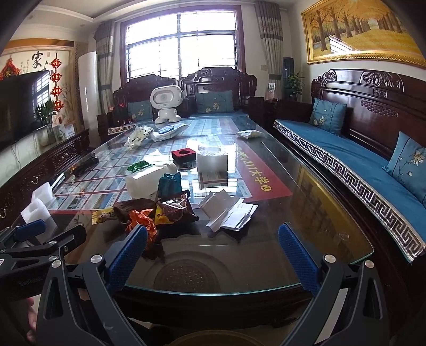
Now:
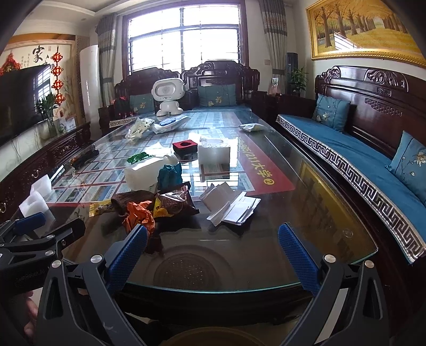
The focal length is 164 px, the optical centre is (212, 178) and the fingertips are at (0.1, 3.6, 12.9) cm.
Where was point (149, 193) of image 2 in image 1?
[150, 201]
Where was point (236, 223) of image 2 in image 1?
[235, 229]
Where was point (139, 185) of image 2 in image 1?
[140, 193]
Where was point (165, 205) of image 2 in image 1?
[166, 212]
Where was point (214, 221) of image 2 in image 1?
[213, 227]
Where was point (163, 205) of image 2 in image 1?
[164, 212]
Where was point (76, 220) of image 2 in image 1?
[77, 227]
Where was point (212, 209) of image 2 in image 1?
[211, 216]
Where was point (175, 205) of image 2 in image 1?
[176, 212]
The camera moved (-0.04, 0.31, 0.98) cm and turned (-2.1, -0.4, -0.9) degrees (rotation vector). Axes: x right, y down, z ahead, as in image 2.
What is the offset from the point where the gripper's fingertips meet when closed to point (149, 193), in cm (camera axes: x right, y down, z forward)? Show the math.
Match in image 1: (150, 201)
Lens distortion: small
Without the rotation = (150, 201) rotated by (2.1, 0.4, 0.9) degrees = (151, 194)
Disparity in x = 151 - 149 = 2 px, too small to triangulate
Estimated depth: about 30.3 cm
Right of the camera: about -12.2 cm
Down from the camera: about 2.9 cm
From the fingertips = (right, down, depth) - fingertips = (-12.2, 2.9, 30.3) - (0.1, 3.6, 12.9) = (-12.3, -0.7, 17.4) cm
Is that point where the fingertips would close? no
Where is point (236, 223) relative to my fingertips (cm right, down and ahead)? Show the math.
Match in image 1: (235, 229)
Lens distortion: small
Without the rotation = (235, 229) rotated by (2.1, 0.4, 0.9) degrees = (235, 223)
Disparity in x = 235 - 236 = -1 px, too small to triangulate
Estimated depth: about 23.7 cm
Right of the camera: about 3.7 cm
Down from the camera: about 6.7 cm
From the fingertips = (right, down, depth) - fingertips = (3.7, 6.7, 23.7) - (0.1, 3.6, 12.9) = (3.6, 3.1, 10.8) cm
Is that point where the fingertips would close? no
